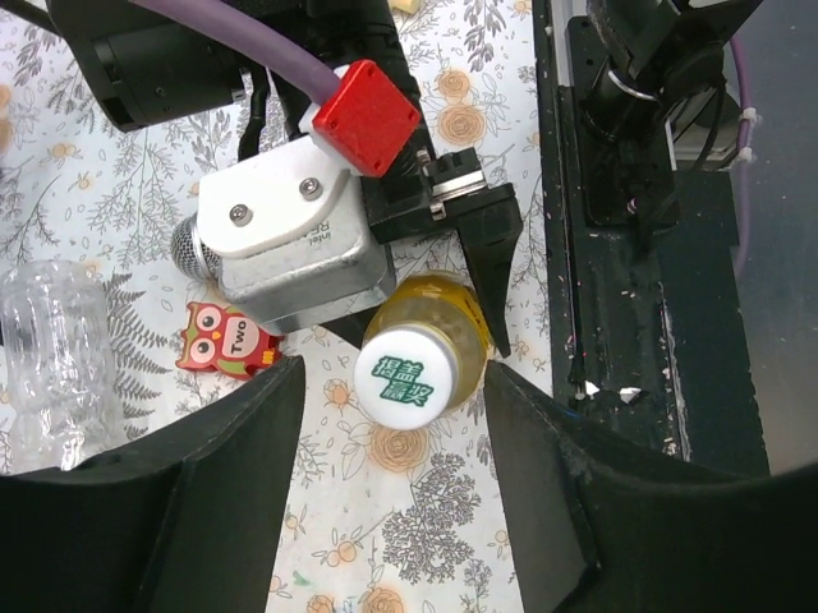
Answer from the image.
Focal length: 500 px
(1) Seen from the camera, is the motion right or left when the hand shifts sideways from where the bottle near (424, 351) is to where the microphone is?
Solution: Left
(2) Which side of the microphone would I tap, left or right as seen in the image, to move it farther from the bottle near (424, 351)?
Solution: Right
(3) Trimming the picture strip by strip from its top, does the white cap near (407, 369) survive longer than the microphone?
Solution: Yes
